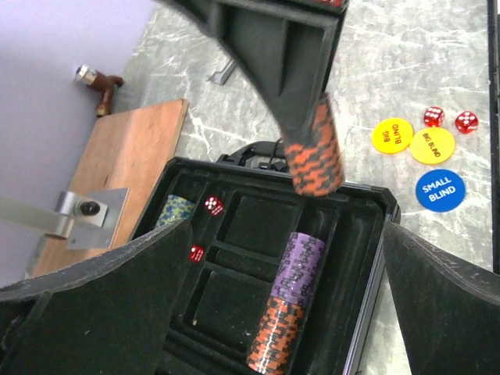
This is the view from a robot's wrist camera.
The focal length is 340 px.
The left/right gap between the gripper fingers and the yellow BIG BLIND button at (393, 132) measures 12 cm right.
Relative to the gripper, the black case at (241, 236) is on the left.
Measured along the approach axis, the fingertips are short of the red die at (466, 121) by 21 cm.
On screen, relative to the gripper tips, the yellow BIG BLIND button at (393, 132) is higher.
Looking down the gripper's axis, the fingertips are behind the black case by 14 cm.
